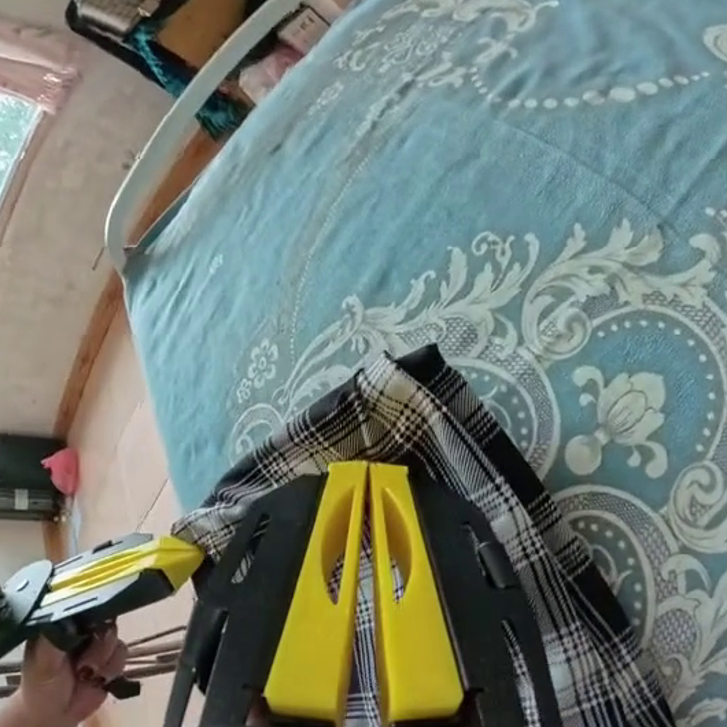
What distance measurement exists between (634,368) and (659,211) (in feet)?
0.362

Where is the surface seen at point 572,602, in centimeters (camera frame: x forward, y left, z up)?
(14.4, -10.4, -10.9)

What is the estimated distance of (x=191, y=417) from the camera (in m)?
0.417

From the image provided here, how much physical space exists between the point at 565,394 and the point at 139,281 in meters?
0.689

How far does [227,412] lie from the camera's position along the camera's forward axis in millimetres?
378

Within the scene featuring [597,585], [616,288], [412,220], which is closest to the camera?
[597,585]

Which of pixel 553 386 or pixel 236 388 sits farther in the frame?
pixel 236 388

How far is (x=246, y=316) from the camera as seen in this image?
41.4 centimetres

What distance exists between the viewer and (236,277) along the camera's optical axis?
0.452m

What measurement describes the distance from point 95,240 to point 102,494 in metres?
1.922

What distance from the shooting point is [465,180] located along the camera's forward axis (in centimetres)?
29.7

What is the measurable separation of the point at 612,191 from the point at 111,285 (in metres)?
3.434

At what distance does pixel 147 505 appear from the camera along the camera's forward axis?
6.031ft

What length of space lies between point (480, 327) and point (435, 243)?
8.4 centimetres

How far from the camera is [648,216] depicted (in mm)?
205

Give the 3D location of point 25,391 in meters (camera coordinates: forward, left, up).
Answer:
(2.778, 3.086, -0.023)

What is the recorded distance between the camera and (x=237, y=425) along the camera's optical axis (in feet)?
1.179

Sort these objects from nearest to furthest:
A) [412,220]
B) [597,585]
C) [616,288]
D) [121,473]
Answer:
[597,585]
[616,288]
[412,220]
[121,473]

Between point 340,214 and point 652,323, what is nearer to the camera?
point 652,323

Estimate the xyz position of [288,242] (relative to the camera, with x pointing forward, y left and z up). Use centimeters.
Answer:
(41.0, 7.8, 13.2)

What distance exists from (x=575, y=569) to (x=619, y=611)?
0.107 feet

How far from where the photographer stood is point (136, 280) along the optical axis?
0.641 meters

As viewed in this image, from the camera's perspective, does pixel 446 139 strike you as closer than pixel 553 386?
No
